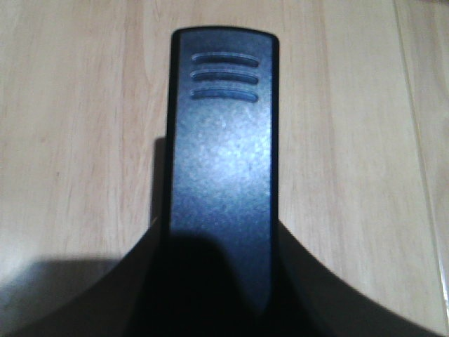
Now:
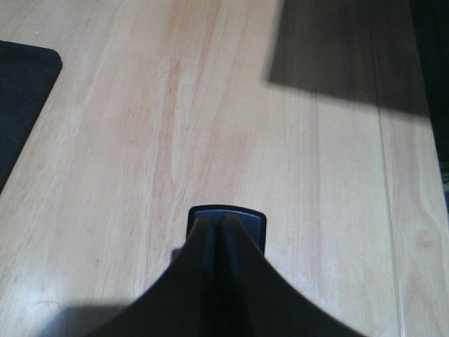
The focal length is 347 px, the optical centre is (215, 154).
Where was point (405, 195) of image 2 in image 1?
[428, 81]
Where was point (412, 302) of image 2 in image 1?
[443, 197]
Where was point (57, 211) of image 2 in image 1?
out of view
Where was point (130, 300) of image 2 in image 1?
[105, 216]
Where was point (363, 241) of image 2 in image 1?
[383, 133]
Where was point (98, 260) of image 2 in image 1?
[58, 173]
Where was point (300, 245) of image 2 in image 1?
[310, 142]
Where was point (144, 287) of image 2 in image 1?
[121, 202]
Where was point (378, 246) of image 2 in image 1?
[401, 138]
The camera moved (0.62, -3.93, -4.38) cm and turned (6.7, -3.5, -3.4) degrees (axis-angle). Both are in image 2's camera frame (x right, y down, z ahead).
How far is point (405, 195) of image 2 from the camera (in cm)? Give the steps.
Match in image 1: (428, 81)
Lens distortion: small
Without the rotation = (428, 81) rotated by (-6.7, 3.5, 3.4) degrees = (458, 134)
Parallax in y = 134 - 195 = -61 px
Pixels from centre = 134 - 154 = -20 px
Depth = (focal length · move down - pixels from centre · move ahead) / parallax = (347 · (-3.93) - (-20) · (-4.38)) / (-61) = (-1363.71 - 87.6) / (-61) = -1451.31 / (-61) = 23.8 cm
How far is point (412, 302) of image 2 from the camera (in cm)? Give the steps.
Match in image 1: (443, 197)
Lens distortion: small
Without the rotation = (443, 197) rotated by (-6.7, 3.5, 3.4) degrees = (476, 257)
Parallax in x = 476 - 412 = 64 px
Pixels from centre = 476 - 215 = 261 px
Depth = (focal length · move right - pixels from centre · move ahead) / parallax = (347 · 0.62 - 261 · (-4.38)) / 64 = (215.14 - (-1143.18)) / 64 = 1358.32 / 64 = 21.2 cm
